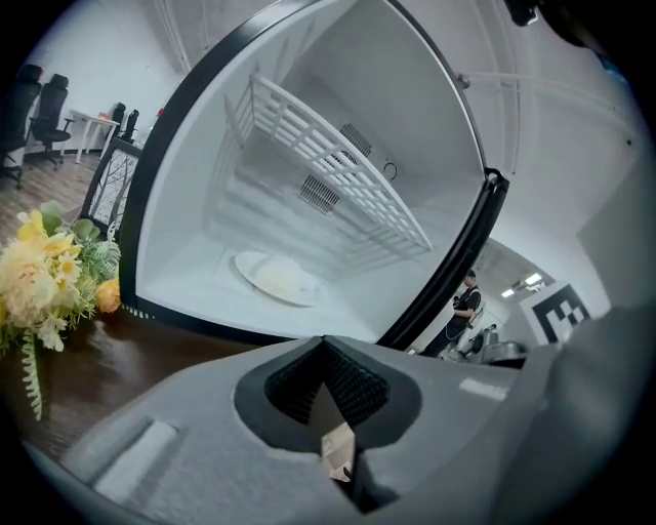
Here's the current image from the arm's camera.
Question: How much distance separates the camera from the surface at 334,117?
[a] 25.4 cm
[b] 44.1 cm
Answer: a

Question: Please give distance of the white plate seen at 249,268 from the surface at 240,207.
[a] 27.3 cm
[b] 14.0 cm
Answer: b

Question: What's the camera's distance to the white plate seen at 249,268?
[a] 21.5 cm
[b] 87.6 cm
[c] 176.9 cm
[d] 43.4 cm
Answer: a

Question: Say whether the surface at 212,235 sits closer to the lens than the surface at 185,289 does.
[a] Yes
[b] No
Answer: b

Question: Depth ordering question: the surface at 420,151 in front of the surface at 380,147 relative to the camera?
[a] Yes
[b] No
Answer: a

